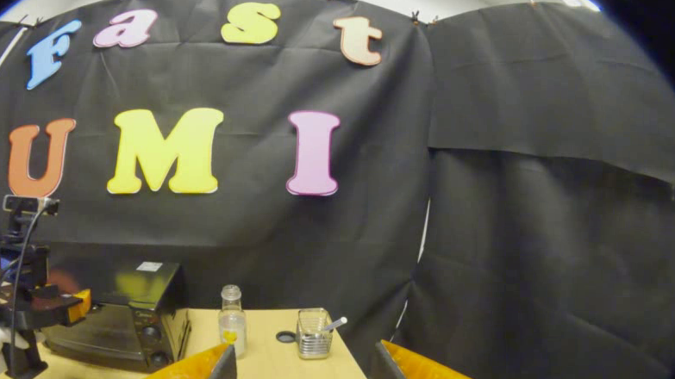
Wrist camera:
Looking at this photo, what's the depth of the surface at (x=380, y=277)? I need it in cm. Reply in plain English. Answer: The camera sees the surface at (x=380, y=277) at a depth of 88.9 centimeters.
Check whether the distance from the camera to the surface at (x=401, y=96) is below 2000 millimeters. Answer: Yep.
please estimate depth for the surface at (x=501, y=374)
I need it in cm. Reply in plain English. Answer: The depth of the surface at (x=501, y=374) is 48.7 centimeters.
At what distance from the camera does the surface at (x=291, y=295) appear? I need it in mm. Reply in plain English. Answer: The depth of the surface at (x=291, y=295) is 792 millimeters.
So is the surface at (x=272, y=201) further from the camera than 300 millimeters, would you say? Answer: Yep.
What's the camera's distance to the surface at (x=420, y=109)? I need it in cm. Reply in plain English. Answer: Looking through the camera, the surface at (x=420, y=109) is about 95.9 centimeters away.
